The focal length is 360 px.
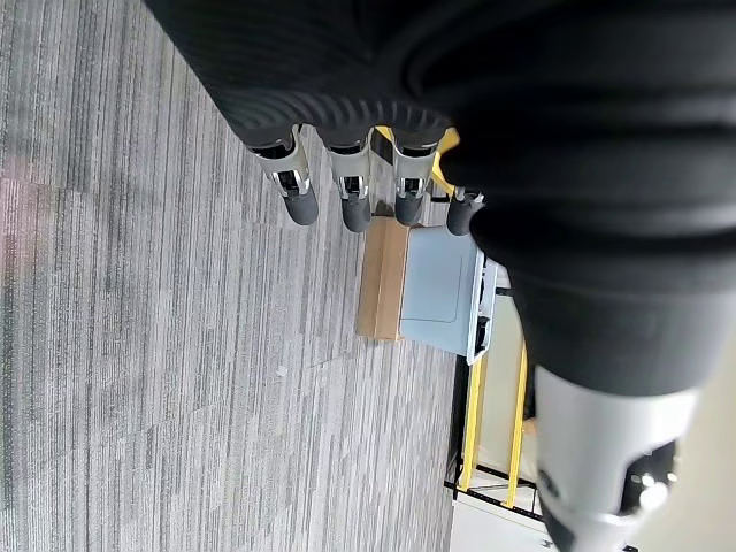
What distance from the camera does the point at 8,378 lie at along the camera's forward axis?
1.405 feet

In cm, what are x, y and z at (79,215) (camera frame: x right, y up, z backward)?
(-38.5, 10.5, -46.9)

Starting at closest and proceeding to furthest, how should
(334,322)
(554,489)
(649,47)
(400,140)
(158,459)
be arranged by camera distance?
(649,47) → (554,489) → (400,140) → (158,459) → (334,322)

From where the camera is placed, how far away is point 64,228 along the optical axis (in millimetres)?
457

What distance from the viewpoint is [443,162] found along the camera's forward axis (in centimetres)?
6.9

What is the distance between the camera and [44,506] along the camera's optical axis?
47.6 cm

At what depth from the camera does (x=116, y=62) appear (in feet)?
1.580

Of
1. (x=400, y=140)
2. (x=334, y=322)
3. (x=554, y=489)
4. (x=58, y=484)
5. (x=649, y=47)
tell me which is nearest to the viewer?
(x=649, y=47)

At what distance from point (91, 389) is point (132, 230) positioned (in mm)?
233

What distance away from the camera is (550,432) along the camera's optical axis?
6.8 centimetres

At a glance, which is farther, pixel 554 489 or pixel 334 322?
pixel 334 322

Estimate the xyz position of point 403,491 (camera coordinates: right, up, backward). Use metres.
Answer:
(0.131, -0.949, -1.755)

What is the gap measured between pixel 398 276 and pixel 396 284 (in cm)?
2.5

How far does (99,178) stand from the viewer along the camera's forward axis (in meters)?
0.482

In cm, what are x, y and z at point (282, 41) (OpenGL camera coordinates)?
(-1.6, 4.2, -6.0)

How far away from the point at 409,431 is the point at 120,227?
1538 millimetres

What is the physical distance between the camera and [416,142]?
0.396ft

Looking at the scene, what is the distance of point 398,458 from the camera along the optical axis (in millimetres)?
1642

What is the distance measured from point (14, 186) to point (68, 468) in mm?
374

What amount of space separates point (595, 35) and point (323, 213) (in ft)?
2.993

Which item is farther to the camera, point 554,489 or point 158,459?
point 158,459

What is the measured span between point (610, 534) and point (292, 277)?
32.49 inches

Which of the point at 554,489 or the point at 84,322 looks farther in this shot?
the point at 84,322
